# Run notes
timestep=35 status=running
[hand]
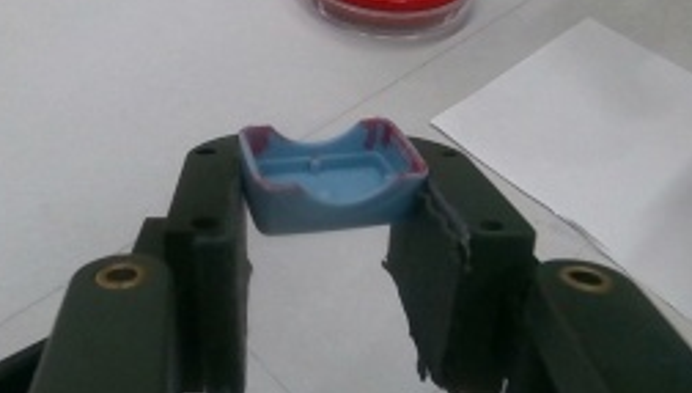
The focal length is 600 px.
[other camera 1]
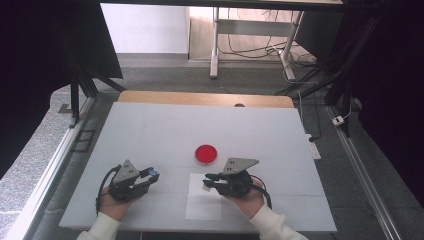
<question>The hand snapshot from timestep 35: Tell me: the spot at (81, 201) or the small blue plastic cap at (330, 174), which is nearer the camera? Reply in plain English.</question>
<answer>Looking at the spot at (81, 201) and the small blue plastic cap at (330, 174), what sits nearer the lens is the small blue plastic cap at (330, 174).</answer>
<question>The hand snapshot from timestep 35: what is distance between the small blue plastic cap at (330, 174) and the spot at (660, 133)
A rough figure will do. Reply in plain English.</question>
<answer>The real-world distance between the small blue plastic cap at (330, 174) and the spot at (660, 133) is approximately 19 cm.</answer>
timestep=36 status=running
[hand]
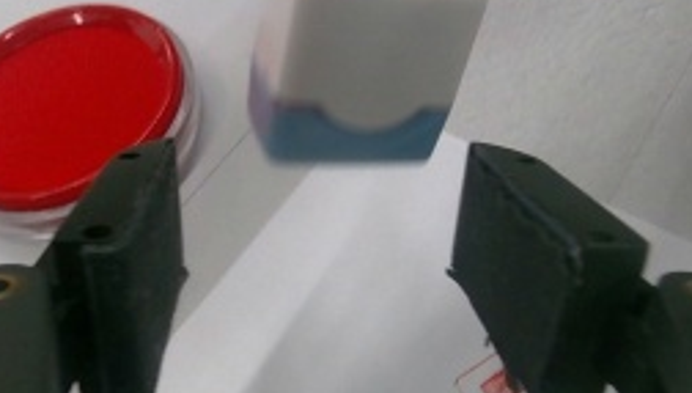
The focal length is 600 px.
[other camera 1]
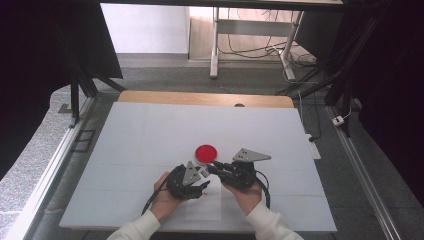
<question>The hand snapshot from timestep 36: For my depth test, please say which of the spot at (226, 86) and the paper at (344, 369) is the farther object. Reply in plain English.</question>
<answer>Between the spot at (226, 86) and the paper at (344, 369), the object deeper in the scene is the spot at (226, 86).</answer>
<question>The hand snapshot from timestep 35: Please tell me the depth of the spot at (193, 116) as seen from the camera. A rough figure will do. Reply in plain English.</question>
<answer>The spot at (193, 116) sits 21 cm from the camera.</answer>
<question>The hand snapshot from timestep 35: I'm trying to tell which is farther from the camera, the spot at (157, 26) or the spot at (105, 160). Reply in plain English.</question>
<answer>Depth comparison of the spot at (157, 26) and the spot at (105, 160): the farther is the spot at (157, 26).</answer>
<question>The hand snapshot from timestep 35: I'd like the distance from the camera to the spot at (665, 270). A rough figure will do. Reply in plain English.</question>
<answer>The image puts the spot at (665, 270) at a depth of 19 cm.</answer>
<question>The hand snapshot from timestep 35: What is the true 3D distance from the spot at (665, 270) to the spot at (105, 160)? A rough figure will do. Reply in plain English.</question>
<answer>The spot at (665, 270) and the spot at (105, 160) sit about 18 cm from each other.</answer>
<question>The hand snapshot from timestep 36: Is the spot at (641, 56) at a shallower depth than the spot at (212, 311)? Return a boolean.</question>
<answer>False</answer>
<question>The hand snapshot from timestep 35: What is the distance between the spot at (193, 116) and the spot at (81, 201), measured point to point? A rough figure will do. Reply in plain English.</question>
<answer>The estimated distance from the spot at (81, 201) to the spot at (193, 116) is 5 cm.</answer>
